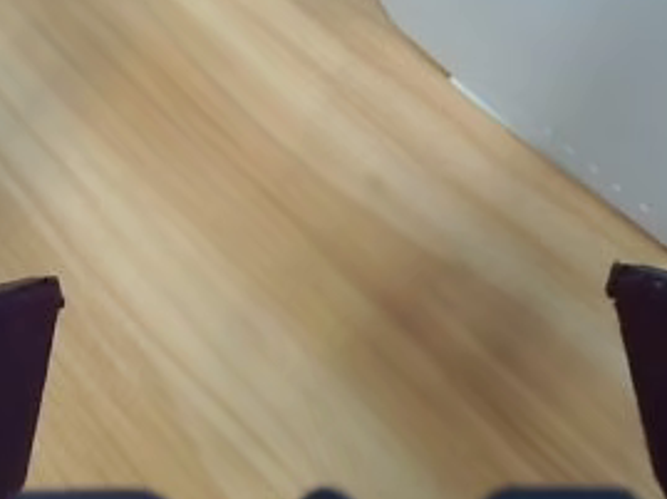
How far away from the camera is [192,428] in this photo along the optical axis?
1.021 ft

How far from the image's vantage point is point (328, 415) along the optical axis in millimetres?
302

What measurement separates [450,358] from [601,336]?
0.196 ft

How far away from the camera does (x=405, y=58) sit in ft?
1.140

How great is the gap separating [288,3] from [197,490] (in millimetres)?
233

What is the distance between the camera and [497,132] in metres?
0.327

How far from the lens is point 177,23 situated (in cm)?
37.9

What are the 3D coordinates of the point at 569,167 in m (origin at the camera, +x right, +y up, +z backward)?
(0.097, 0.033, -0.309)

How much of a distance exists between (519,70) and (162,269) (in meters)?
0.175

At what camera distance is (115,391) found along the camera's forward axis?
32.4cm

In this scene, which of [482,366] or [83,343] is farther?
[83,343]

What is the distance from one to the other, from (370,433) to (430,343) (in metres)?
0.044

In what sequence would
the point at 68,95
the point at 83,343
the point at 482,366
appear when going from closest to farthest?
the point at 482,366
the point at 83,343
the point at 68,95

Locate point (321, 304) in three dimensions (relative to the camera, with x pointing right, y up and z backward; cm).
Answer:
(-0.5, -2.4, -31.8)

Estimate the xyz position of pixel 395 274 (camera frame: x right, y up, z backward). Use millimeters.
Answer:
(27, -11, -316)

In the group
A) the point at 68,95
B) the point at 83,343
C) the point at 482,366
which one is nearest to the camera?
the point at 482,366

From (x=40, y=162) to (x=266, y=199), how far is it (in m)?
0.121

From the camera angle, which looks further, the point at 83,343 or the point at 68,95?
the point at 68,95

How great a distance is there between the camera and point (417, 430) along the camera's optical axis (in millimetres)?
293

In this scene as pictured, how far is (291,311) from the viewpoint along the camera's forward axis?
31.9cm

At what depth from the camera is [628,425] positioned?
0.913 ft

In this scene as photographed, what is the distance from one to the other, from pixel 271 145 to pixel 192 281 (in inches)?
2.88
